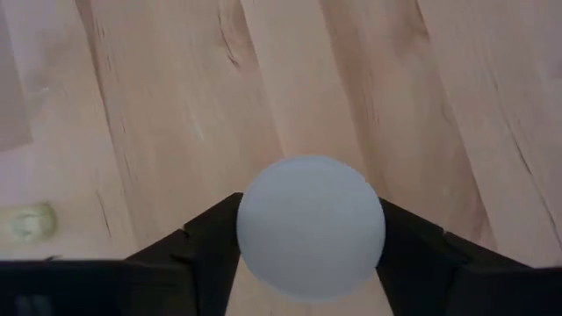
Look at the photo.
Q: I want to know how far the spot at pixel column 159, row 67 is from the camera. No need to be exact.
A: The camera is separated from the spot at pixel column 159, row 67 by 153 mm.
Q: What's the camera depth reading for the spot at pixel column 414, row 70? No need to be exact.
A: The distance from the camera to the spot at pixel column 414, row 70 is 145 mm.
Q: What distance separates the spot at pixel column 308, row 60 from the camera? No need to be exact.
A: Along the camera's viewing axis, the spot at pixel column 308, row 60 is 148 mm out.
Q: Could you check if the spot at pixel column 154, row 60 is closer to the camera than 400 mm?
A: yes
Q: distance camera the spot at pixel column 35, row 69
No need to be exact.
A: Along the camera's viewing axis, the spot at pixel column 35, row 69 is 157 mm out.
